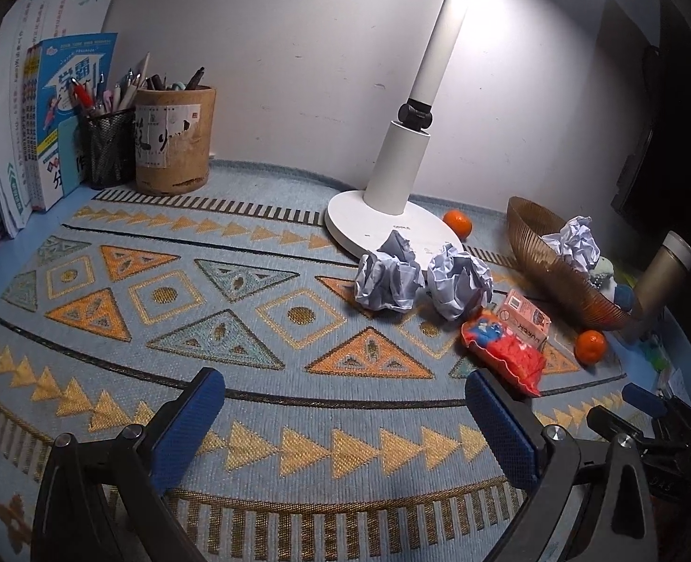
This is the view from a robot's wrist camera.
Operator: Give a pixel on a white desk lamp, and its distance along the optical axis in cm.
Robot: x=402, y=170, 29.1 centimeters
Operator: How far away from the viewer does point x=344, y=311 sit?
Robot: 21.3 centimeters
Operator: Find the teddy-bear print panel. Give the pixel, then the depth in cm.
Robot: I don't see any teddy-bear print panel in this image.
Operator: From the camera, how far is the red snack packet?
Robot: 19.3 centimeters
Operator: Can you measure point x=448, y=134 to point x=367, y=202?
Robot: 16.0 centimeters
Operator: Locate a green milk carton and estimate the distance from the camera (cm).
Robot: I can't see the green milk carton here.
